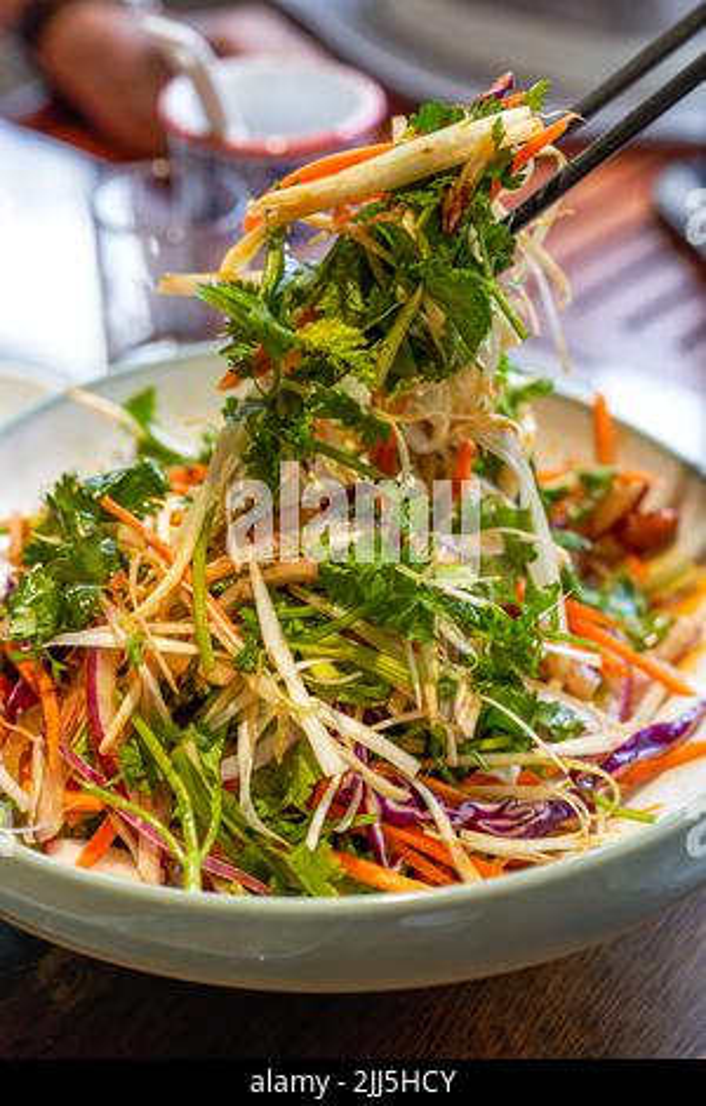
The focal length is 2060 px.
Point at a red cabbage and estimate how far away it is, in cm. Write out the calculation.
Position in the image: (514, 817)
Edge pixels: (450, 817), (575, 815)
Apparent size = sqrt((575 - 450)^2 + (817 - 815)^2) = 125 px
Real size: about 4.0 cm
Depth = focal length * real size / apparent size = 2060 * 4.0 / 125 = 65.9 cm
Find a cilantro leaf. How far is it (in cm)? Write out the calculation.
Position in the image: (460, 300)
Edge pixels: (436, 260), (481, 340)
Apparent size = sqrt((481 - 436)^2 + (340 - 260)^2) = 92 px
Real size: about 2.8 cm
Depth = focal length * real size / apparent size = 2060 * 2.8 / 92 = 62.7 cm
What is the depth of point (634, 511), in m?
0.82
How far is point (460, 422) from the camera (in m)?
0.70
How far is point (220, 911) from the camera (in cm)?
57.9
